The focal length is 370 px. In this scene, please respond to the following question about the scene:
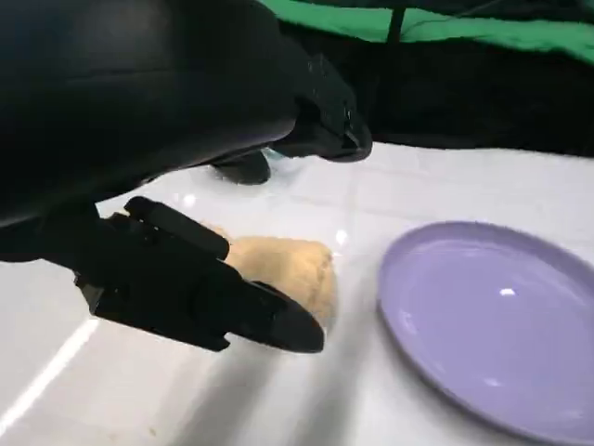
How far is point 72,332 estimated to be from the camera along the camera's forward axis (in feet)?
0.881

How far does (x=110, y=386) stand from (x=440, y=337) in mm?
234

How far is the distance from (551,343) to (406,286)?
0.114m

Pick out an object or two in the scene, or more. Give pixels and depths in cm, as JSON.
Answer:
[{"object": "towel", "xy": [282, 275], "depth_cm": 25.7}, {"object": "plate", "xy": [492, 334], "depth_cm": 27.9}]

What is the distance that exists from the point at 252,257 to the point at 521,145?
761mm

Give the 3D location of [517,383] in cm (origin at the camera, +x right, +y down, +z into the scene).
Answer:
(14.8, 10.9, 24.8)

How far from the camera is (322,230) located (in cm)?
38.0

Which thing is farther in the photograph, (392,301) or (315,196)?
(315,196)

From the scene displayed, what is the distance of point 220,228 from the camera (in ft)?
1.217

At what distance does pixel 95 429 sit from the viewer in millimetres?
216

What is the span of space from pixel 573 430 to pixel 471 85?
0.716 m

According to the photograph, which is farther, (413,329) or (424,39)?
(424,39)

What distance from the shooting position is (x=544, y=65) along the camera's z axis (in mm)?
698

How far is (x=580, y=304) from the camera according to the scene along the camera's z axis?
0.300 metres

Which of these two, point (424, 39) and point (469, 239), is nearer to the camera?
point (469, 239)

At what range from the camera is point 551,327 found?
0.285 meters

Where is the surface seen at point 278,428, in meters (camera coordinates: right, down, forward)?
(-0.014, 0.125, 0.221)

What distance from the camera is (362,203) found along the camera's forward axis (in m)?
0.424
